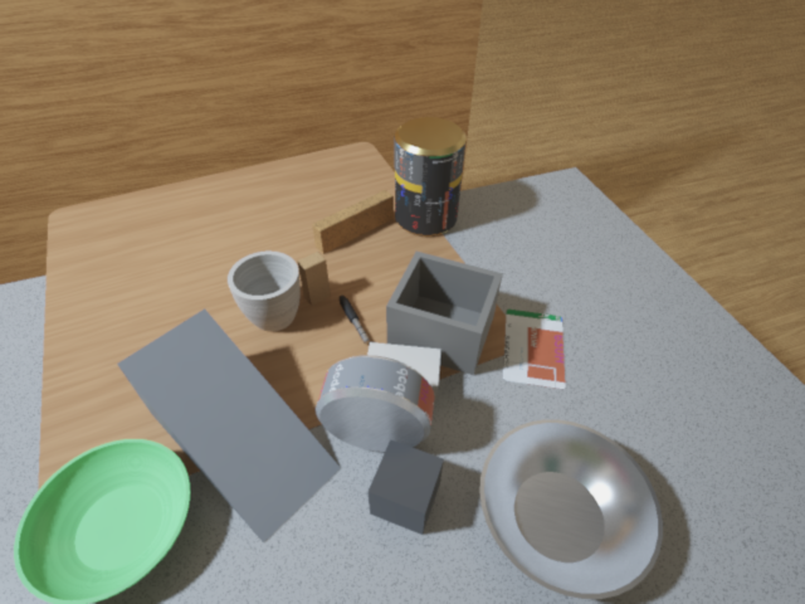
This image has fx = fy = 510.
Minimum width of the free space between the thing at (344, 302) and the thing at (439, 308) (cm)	1.7
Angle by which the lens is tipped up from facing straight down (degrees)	43
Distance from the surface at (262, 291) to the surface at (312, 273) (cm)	5.8
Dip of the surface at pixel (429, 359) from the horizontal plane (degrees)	0
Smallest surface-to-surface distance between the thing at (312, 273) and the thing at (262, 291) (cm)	0.5
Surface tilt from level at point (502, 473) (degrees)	50
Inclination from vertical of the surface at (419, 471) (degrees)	90
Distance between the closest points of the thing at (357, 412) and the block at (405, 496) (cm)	0.7
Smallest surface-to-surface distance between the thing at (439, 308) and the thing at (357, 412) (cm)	5.7
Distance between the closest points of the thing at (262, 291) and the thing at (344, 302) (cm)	4.0
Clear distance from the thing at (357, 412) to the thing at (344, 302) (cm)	6.8
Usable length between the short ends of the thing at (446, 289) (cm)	7.0
